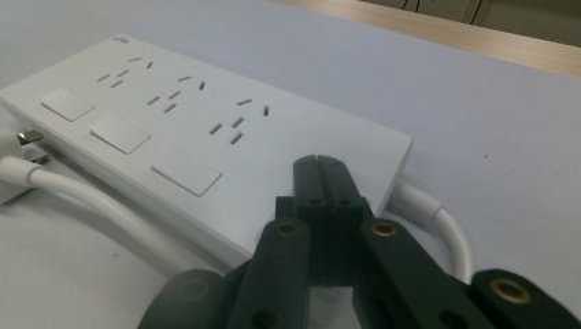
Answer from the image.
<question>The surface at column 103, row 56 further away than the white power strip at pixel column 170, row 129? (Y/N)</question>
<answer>Y</answer>
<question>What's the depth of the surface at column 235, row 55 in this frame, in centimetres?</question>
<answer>23.5</answer>
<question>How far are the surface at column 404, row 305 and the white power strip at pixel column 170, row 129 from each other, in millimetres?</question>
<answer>126</answer>
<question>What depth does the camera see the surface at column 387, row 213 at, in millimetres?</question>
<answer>137</answer>
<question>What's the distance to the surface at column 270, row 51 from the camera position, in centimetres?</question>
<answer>23.7</answer>
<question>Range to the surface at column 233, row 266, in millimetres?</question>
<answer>115</answer>
